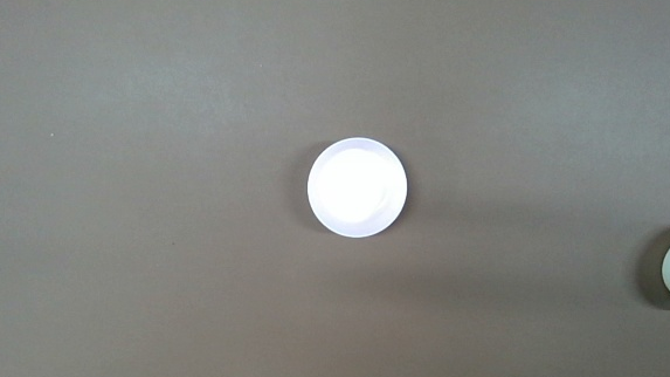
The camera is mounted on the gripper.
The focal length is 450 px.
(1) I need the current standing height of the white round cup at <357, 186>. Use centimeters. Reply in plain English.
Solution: The white round cup at <357, 186> stands 2.0 cm high.
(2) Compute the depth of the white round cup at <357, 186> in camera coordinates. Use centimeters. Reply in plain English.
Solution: The camera is separated from the white round cup at <357, 186> by 58.2 cm.
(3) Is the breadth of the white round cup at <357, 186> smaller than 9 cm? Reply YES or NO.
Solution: NO
